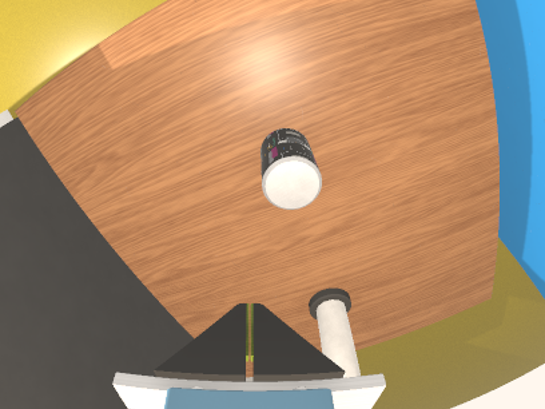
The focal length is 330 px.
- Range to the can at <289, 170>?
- approximately 0.390 metres
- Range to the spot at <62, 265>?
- approximately 0.588 metres
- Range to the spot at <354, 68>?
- approximately 0.431 metres
